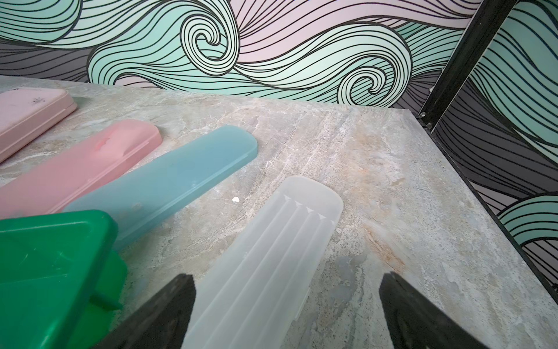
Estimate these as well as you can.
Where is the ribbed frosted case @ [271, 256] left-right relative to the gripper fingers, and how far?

Left by 0.3 inches

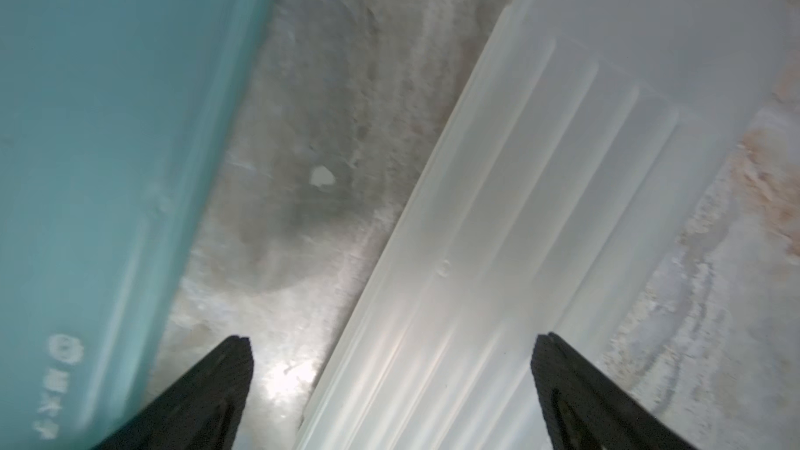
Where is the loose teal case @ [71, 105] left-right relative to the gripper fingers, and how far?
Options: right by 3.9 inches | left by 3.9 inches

left by 3.9 inches

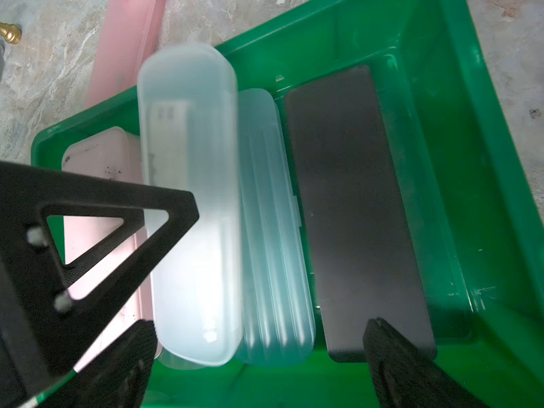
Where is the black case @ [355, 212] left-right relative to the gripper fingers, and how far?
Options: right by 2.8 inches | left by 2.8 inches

right by 2.8 inches

